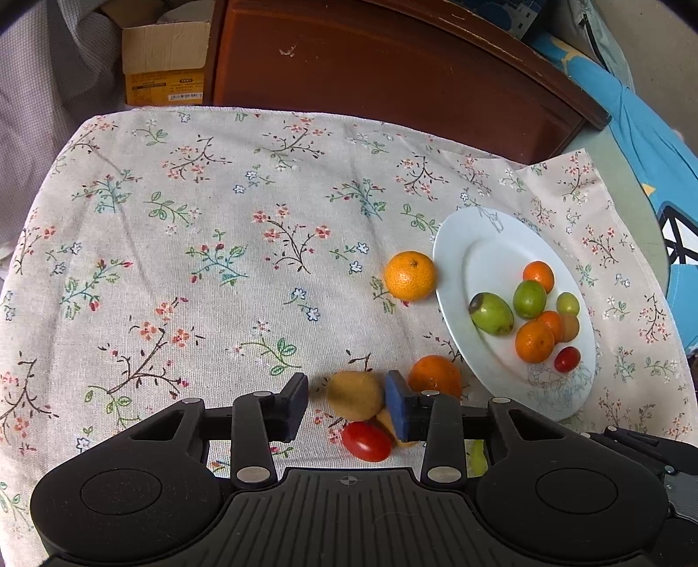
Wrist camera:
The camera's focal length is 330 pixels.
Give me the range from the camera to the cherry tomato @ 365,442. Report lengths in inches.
6.0 in.
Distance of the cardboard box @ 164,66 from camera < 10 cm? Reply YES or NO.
NO.
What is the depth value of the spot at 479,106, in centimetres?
29.5 cm.
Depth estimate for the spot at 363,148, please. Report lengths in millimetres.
278 mm.
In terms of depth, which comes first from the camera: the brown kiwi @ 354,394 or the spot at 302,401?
The spot at 302,401.
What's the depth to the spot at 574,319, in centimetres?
24.1 cm.
